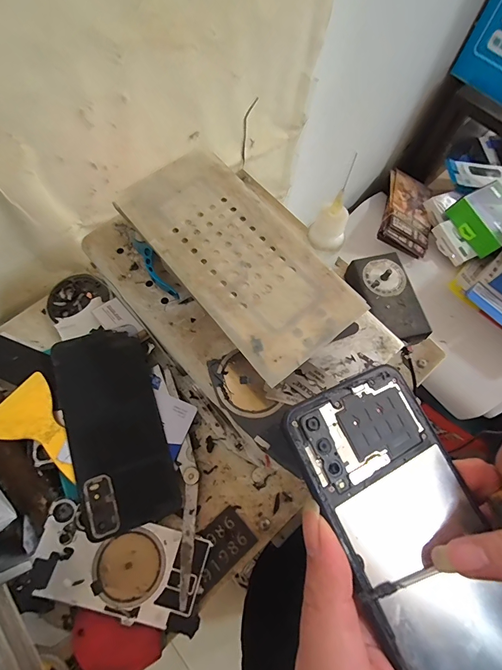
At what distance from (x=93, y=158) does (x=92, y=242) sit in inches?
4.88

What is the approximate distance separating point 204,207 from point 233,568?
0.274 m

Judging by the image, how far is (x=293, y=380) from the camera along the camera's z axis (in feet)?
0.825

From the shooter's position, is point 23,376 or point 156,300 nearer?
point 156,300

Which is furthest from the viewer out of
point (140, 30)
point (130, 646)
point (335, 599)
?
point (140, 30)

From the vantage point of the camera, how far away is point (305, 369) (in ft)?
0.828

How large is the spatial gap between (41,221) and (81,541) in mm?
299

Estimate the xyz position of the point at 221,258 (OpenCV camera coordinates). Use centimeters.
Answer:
(-1.9, -4.9, 22.6)

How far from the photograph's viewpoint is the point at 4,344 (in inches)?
12.62

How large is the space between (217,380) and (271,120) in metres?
0.410

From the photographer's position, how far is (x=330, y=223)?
0.291m

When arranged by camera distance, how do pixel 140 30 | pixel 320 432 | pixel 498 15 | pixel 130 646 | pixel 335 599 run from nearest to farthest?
pixel 335 599
pixel 320 432
pixel 130 646
pixel 140 30
pixel 498 15

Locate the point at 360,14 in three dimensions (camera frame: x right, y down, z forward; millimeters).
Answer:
(221, -645, 713)

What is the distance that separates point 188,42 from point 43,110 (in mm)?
151

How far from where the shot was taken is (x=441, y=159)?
908 mm

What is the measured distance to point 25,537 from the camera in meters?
0.268

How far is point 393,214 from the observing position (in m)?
0.838

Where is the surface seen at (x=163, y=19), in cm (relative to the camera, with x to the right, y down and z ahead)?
(-7.6, -27.3, 30.7)

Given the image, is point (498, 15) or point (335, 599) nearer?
point (335, 599)

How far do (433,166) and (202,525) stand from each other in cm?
101.4

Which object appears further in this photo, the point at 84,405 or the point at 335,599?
the point at 84,405

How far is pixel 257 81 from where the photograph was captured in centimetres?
42.6

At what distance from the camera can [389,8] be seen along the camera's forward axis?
0.690 metres
